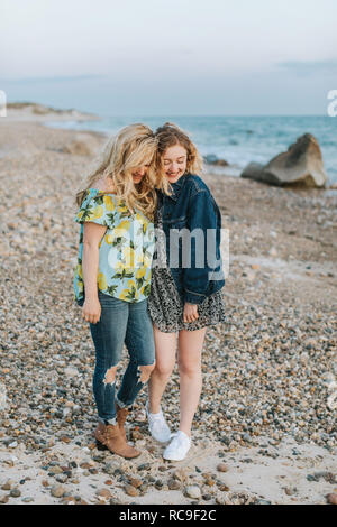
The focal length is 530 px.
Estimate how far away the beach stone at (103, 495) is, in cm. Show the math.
Opposite edges: (96, 494), (111, 494)
True size ≈ 9.0 cm
Size in pixels = 111 - 96 = 15 px
Distance from the camera = focal length × true size / size in pixels = 530 × 9.0 / 15 = 318.0 cm
